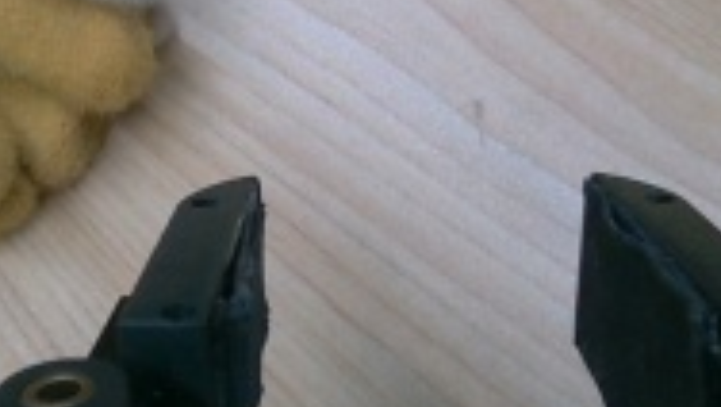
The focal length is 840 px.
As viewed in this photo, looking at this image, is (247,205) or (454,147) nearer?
(247,205)

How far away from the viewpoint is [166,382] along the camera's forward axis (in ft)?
0.23

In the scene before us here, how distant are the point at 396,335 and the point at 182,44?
0.245ft

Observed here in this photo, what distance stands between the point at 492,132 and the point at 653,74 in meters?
0.04

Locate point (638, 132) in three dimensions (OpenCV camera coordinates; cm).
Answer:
(5.4, -1.4, 16.2)

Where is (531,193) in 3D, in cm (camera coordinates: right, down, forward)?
(3.2, -0.2, 15.7)

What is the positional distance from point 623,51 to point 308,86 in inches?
2.53

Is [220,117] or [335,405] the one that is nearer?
[335,405]

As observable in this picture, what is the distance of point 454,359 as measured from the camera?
0.478 feet

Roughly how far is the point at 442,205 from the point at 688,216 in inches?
2.80

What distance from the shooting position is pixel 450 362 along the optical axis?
0.15 meters

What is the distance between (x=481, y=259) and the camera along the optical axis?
15.3cm

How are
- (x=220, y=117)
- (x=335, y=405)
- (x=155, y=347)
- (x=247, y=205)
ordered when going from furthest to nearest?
(x=220, y=117) → (x=335, y=405) → (x=247, y=205) → (x=155, y=347)

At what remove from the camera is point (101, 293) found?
15.1 centimetres

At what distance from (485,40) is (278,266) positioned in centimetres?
6.3

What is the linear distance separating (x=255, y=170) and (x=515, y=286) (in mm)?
53

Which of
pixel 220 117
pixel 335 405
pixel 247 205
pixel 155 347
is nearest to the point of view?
pixel 155 347

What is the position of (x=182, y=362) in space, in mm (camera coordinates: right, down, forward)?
(-15, 13, 70)

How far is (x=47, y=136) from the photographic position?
150 mm

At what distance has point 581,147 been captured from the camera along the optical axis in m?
0.16

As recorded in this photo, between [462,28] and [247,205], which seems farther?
[462,28]

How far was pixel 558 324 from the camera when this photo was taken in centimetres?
14.8

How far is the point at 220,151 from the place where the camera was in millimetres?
162
